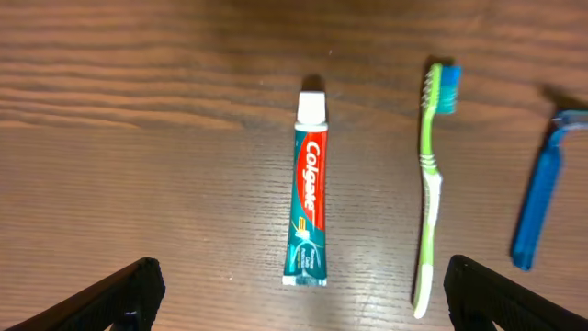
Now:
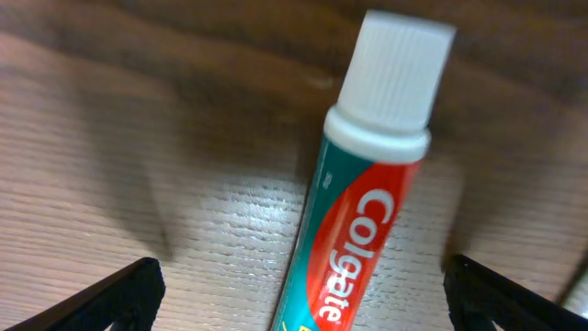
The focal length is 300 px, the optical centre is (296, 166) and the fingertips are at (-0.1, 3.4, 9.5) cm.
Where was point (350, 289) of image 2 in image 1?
[314, 188]
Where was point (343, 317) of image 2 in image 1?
[315, 207]
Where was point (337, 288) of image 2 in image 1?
[308, 189]
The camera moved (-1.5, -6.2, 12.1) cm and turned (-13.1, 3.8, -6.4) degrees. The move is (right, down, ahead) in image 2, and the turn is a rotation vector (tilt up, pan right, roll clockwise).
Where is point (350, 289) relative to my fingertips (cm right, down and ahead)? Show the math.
Same point in image 1: (314, 188)
Lens distortion: small
Without the rotation = (314, 188) rotated by (13.1, -3.8, 6.4) degrees = (295, 120)
Parallax in y = 120 − 289 = -169 px
Pixels from centre = 120 − 166 = -46 px
Depth = (focal length × move down − pixels from centre × move ahead) / parallax = (300 × (-6.2) − (-46) × 12.1) / (-169) = (-1860 − (-556.6)) / (-169) = -1303.4 / (-169) = 7.7 cm
Right of the camera = (x − centre x) × depth / focal length = (350 − 296) × 7.7 / 300 = 1.4 cm
Down from the camera = (y − centre y) × depth / focal length = (289 − 166) × 7.7 / 300 = 3.2 cm
From the fingertips = (right, down, depth) − fingertips = (1.4, 3.2, 7.7) − (-0.1, 3.4, 9.5) = (1.5, -0.2, -1.8) cm
Between the fingers? yes
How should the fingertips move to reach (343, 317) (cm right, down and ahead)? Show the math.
Same point in image 1: (315, 207)
Lens distortion: small
Without the rotation = (315, 207) rotated by (13.1, -3.8, 6.4) degrees = (294, 139)
Parallax in y = 139 − 317 = -178 px
Pixels from centre = 139 − 166 = -27 px
Depth = (focal length × move down − pixels from centre × move ahead) / parallax = (300 × (-6.2) − (-27) × 12.1) / (-178) = (-1860 − (-326.7)) / (-178) = -1533.3 / (-178) = 8.6 cm
Right of the camera = (x − centre x) × depth / focal length = (343 − 296) × 8.6 / 300 = 1.3 cm
Down from the camera = (y − centre y) × depth / focal length = (317 − 166) × 8.6 / 300 = 4.3 cm
From the fingertips = (right, down, depth) − fingertips = (1.3, 4.3, 8.6) − (-0.1, 3.4, 9.5) = (1.4, 0.9, -0.9) cm
Between the fingers? yes
